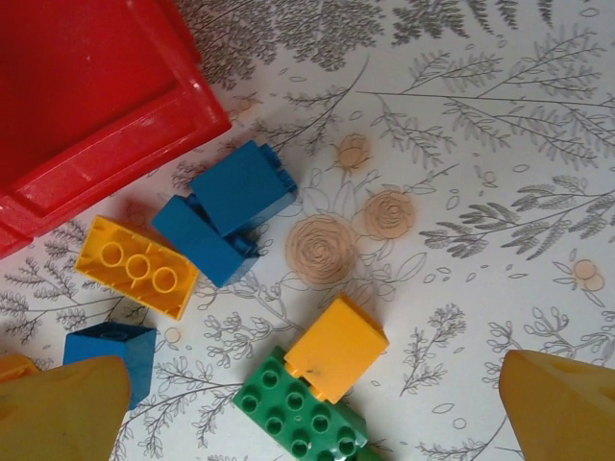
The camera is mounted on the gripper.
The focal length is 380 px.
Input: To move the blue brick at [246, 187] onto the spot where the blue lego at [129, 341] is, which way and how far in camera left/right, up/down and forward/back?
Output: 6.0cm left, then 7.6cm down, then 0.8cm forward.
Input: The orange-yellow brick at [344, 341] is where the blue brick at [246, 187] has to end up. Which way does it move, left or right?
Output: Right.
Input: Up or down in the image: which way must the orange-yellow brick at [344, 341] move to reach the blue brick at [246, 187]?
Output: Up.
